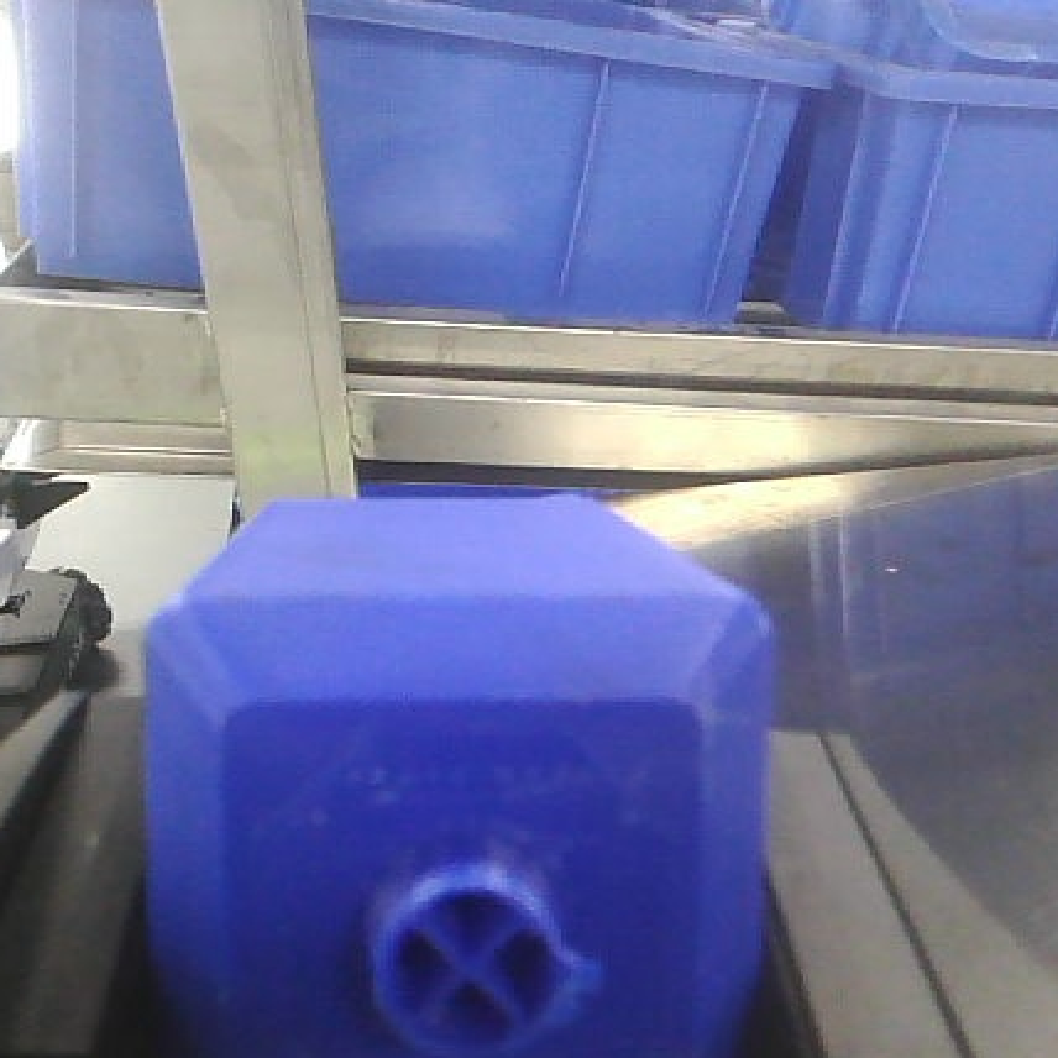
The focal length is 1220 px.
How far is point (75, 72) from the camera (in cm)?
62.8
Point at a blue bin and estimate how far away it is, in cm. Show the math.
Pixel: (980, 203)
Edges: (1013, 335), (1028, 81)
Apparent size = sqrt((1028 - 1013)**2 + (335 - 81)**2) = 254 px
Real size ~ 14.6 cm
Distance = focal length * real size / apparent size = 1220 * 14.6 / 254 = 70.1 cm
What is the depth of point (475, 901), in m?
0.079
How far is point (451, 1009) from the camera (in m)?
0.080
